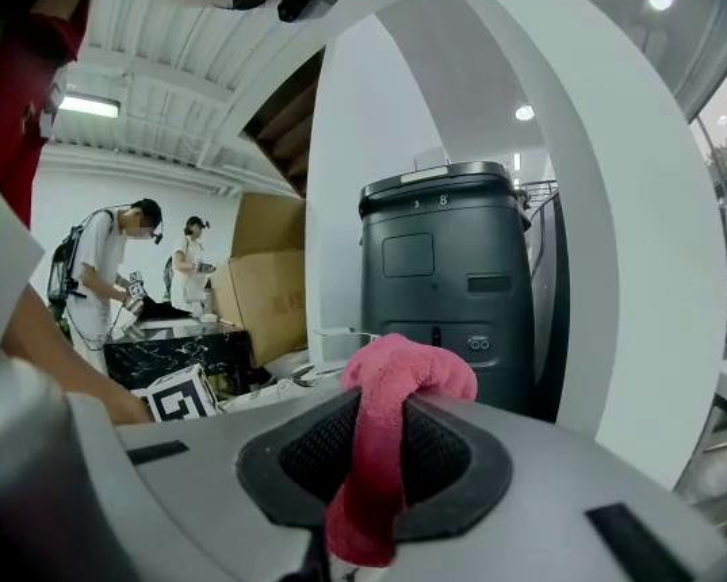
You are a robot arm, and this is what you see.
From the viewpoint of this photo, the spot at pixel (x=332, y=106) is 32 inches away.
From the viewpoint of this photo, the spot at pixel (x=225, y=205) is 112 inches away.
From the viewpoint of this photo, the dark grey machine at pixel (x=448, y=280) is 20 inches away.
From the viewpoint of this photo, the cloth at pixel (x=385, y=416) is 4 inches away.
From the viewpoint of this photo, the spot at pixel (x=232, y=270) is 29 inches away.
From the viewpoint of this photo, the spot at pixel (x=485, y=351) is 19 inches away.
